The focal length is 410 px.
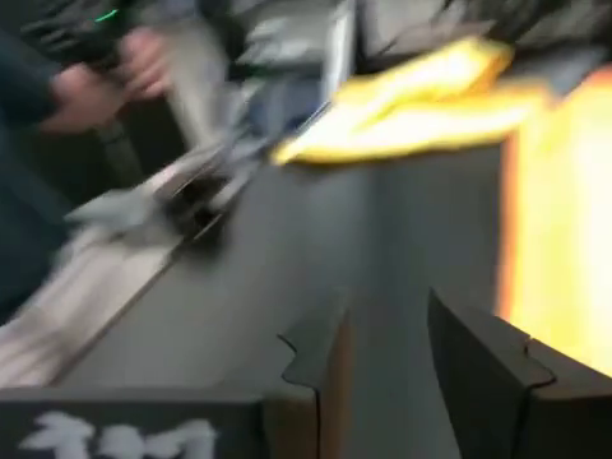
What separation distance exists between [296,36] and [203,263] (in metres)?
0.566

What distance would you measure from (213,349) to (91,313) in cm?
12.0

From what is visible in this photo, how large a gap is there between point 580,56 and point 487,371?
1.882ft

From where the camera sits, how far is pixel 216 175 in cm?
39.9

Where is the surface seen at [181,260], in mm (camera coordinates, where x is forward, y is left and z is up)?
(345, 99, -25)

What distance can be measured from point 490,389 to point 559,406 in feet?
0.063

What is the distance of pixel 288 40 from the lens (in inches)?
29.70

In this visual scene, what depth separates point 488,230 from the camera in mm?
277

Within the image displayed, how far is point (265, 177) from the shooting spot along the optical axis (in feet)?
1.401

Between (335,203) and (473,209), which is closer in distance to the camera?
(473,209)

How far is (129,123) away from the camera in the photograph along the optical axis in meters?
2.516

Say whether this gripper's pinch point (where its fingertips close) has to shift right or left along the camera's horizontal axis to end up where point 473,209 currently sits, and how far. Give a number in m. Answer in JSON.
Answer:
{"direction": "right", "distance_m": 0.104}

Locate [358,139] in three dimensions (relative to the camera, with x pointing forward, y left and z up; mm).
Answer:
(426, -55, 93)

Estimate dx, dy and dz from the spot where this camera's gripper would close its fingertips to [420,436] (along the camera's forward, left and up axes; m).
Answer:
(0.073, -0.029, -0.074)

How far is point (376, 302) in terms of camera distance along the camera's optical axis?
252 millimetres

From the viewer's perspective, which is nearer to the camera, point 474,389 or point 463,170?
point 474,389

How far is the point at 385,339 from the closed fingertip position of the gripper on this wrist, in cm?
13.1

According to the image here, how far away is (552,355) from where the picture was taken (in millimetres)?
64

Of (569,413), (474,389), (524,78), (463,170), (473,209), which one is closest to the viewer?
(569,413)

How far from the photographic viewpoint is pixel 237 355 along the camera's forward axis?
0.249m

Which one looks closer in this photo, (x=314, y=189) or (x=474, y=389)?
(x=474, y=389)

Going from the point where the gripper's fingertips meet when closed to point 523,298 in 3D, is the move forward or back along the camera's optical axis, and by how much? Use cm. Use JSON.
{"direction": "forward", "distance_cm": 10.9}

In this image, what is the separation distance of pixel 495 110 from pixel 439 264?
0.762 ft

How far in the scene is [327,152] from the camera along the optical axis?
0.418 metres

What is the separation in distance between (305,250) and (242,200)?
11.4 cm

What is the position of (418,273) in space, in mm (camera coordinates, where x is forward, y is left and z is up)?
(263, -73, -29)

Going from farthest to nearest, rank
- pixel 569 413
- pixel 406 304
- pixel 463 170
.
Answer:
pixel 463 170
pixel 406 304
pixel 569 413
